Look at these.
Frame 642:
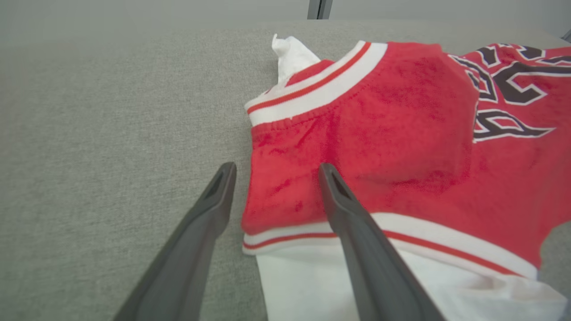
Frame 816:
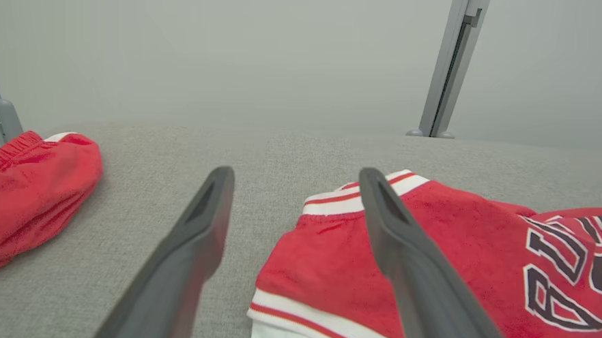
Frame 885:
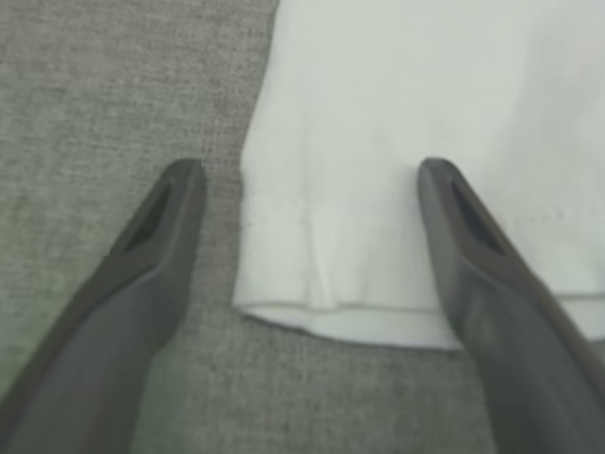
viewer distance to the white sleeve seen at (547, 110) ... 4.0 inches
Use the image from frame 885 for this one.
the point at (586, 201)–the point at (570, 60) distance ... 1.3 inches
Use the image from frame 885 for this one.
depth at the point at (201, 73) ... 4.3 inches
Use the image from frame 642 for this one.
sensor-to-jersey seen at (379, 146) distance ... 4.6 inches
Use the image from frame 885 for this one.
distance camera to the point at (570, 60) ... 4.2 inches
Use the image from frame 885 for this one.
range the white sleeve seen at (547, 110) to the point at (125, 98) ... 3.2 inches
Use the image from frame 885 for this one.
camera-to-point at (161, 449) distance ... 3.6 inches
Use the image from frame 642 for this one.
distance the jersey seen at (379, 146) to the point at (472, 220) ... 2.6 inches
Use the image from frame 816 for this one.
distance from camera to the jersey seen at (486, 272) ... 7.5 inches
